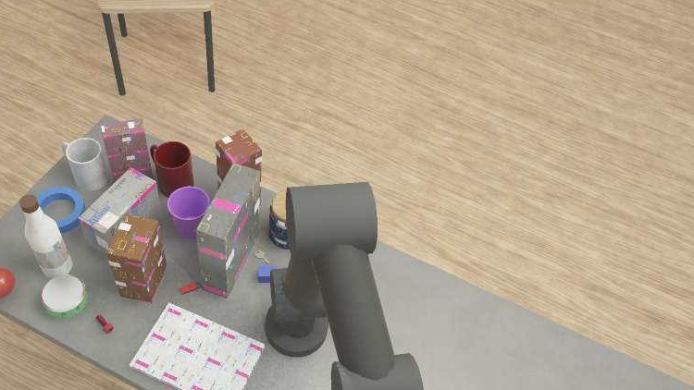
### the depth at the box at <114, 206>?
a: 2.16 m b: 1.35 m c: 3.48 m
b: 1.35 m

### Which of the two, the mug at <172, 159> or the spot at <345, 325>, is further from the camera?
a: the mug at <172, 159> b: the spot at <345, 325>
a: the mug at <172, 159>

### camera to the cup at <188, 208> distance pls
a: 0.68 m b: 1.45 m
b: 1.45 m

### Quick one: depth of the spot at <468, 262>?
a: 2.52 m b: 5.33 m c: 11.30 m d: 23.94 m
a: 2.52 m

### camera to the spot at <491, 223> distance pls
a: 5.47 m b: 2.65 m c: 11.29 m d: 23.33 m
b: 2.65 m

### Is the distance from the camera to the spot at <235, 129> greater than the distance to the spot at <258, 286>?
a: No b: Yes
b: Yes

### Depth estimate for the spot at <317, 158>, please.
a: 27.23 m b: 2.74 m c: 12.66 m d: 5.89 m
b: 2.74 m

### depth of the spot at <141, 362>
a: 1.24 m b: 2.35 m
a: 1.24 m

